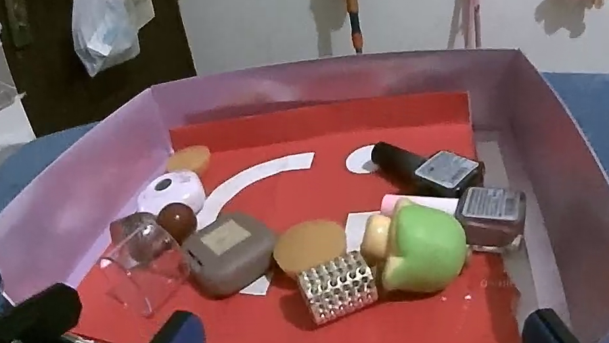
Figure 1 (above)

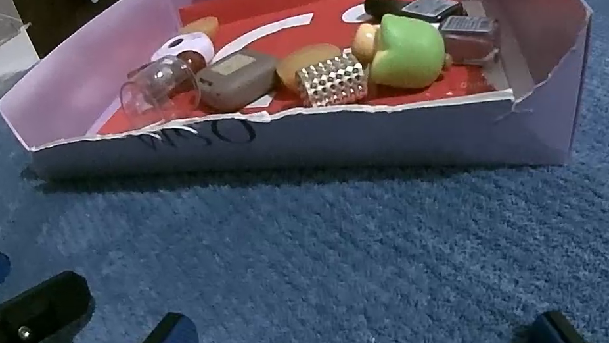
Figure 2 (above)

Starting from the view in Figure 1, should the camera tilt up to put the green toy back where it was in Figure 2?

No

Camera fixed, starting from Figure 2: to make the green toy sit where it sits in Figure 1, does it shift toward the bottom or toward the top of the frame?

Toward the bottom

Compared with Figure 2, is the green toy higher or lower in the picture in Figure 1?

Lower

